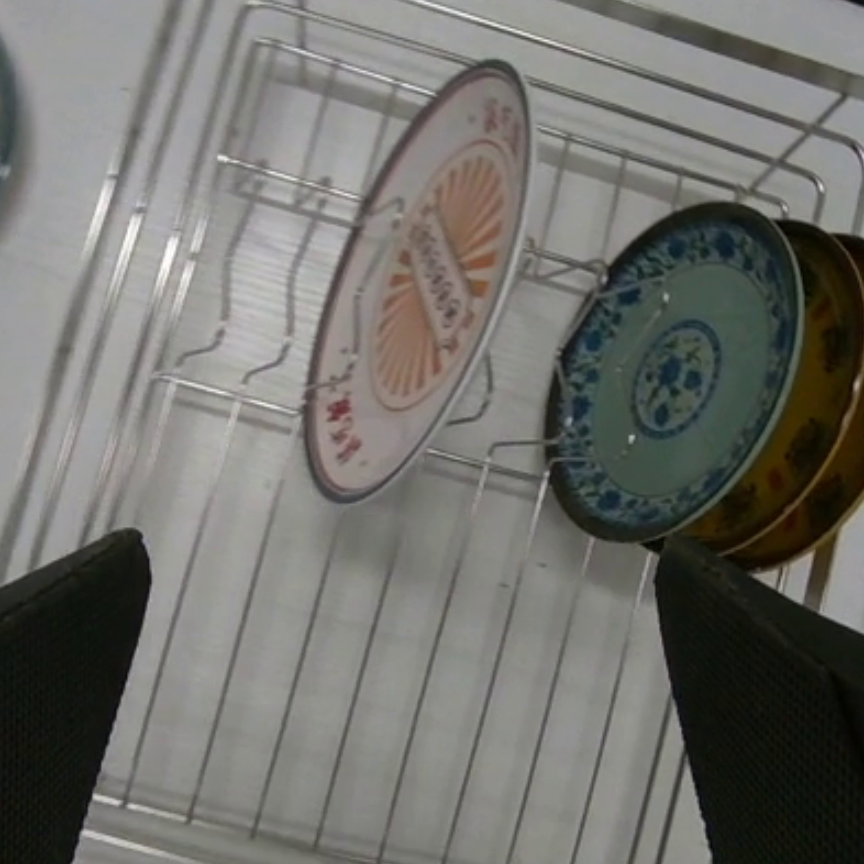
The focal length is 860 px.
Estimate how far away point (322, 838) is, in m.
0.419
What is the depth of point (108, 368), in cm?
42.1
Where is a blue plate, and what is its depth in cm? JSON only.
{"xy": [682, 377], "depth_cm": 36.9}
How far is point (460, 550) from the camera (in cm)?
43.2
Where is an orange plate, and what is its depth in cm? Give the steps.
Pixel: (418, 280)
Edges: (336, 499), (505, 65)
Apparent size = √((505 - 336)² + (499 - 65)²) = 466 px
Real size ≈ 17.3 cm
Depth = focal length × real size / apparent size = 860 × 17.3 / 466 = 31.9 cm
